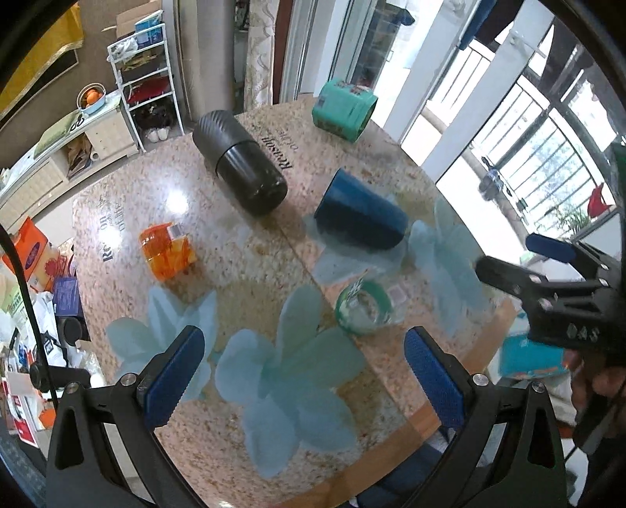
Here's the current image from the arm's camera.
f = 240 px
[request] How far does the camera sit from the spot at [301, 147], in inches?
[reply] I'd estimate 15.4 in.
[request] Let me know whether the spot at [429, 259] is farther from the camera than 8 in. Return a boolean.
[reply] True
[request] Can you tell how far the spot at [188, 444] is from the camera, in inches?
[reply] I'd say 7.8 in.
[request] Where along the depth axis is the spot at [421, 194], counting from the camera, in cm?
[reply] About 40.0 cm from the camera.
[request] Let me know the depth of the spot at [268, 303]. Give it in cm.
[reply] Maybe 28.5 cm.
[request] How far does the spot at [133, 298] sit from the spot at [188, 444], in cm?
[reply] Looks like 20.1 cm.
